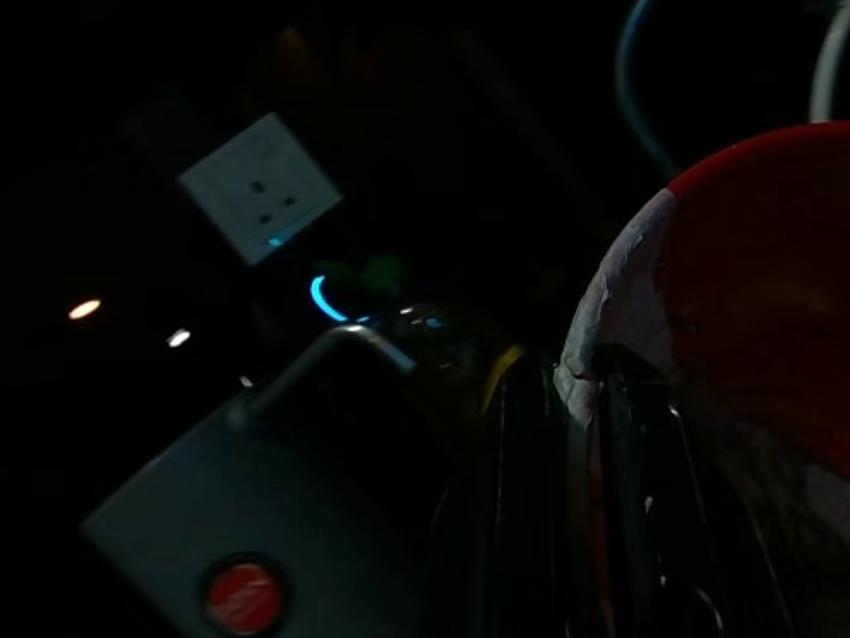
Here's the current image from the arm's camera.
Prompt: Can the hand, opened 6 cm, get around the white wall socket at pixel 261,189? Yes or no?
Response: no

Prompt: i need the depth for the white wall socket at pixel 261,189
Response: about 0.486 m

